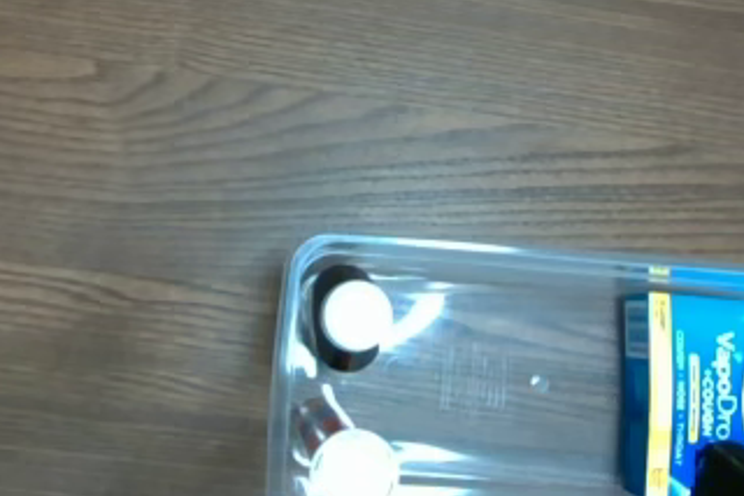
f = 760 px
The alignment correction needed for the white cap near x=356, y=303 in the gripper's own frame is 1.3 cm to the right and 10.9 cm down.
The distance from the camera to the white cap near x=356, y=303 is 32.1 cm.
